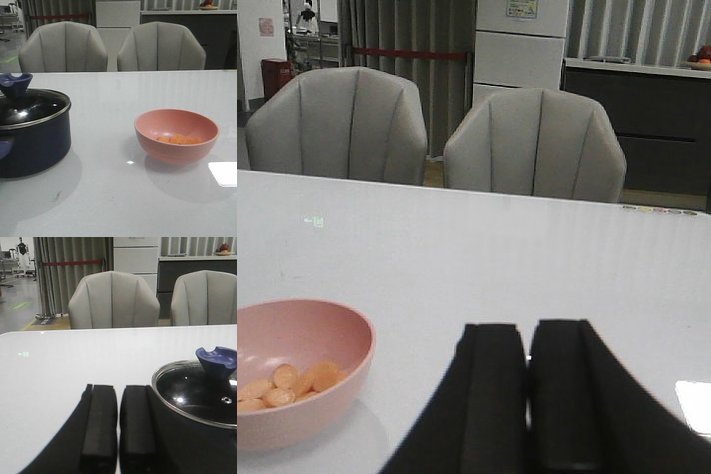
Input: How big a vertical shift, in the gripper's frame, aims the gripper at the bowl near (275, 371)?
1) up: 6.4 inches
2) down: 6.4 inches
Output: 2) down: 6.4 inches
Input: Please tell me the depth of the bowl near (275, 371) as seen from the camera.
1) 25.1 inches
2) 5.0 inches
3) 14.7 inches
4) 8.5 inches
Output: 3) 14.7 inches
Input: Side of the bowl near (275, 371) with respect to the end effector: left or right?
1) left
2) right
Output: 1) left
